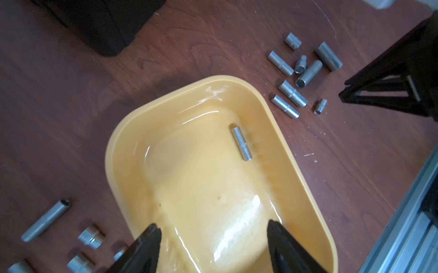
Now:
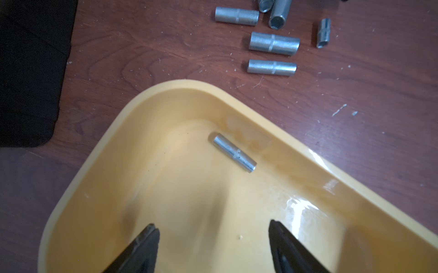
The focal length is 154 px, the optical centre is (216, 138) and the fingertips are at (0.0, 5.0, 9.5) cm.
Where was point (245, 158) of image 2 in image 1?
[247, 150]
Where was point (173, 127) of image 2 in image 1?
[210, 105]
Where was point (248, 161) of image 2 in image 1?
[248, 153]
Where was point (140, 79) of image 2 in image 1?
[202, 60]
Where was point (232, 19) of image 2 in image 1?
[277, 64]
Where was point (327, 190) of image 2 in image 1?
[287, 194]
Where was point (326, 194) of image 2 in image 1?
[284, 195]
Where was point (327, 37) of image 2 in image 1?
[321, 110]
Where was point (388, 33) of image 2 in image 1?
[350, 128]
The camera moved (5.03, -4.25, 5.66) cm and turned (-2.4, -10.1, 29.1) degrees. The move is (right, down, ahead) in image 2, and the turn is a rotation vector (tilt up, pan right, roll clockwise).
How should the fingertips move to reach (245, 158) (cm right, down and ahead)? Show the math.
Match in image 1: (247, 150)
Lens distortion: small
With the camera's turn undone = (247, 150) rotated by (2.4, 10.1, -29.1) degrees = (276, 120)
Disparity in y = 120 - 158 = -38 px
Pixels from centre = 120 - 138 = -18 px
Depth = (focal length · move down - pixels from centre · move ahead) / disparity = (154 · (-4.25) - (-18) · 5.66) / (-38) = (-654.5 - (-101.88)) / (-38) = -552.62 / (-38) = 14.5 cm
Right of the camera ≈ 2.7 cm
Down from the camera ≈ 1.7 cm
Offset = (right, down, depth) - fingertips = (2.7, 1.7, 14.5) - (0.0, 5.0, 9.5) = (2.7, -3.3, 5.0) cm
Would the fingertips close on that exact spot? no
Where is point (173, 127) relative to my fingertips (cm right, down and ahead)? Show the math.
Match in image 1: (210, 105)
Lens distortion: small
With the camera's turn undone = (210, 105) rotated by (2.4, 10.1, -29.1) degrees = (219, 99)
Disparity in x = 219 - 173 = 46 px
Pixels from centre = 219 - 216 = 3 px
Depth = (focal length · move right - pixels from centre · move ahead) / disparity = (154 · 5.03 - 3 · 5.66) / 46 = (774.62 - 16.98) / 46 = 757.64 / 46 = 16.5 cm
Right of the camera = (x - centre x) · depth / focal length = (173 - 216) · 16.5 / 154 = -4.6 cm
Down from the camera = (y - centre y) · depth / focal length = (127 - 138) · 16.5 / 154 = -1.2 cm
Offset = (right, down, depth) - fingertips = (-4.6, -1.2, 16.5) - (0.0, 5.0, 9.5) = (-4.6, -6.2, 7.0) cm
Would the fingertips close on that exact spot? no
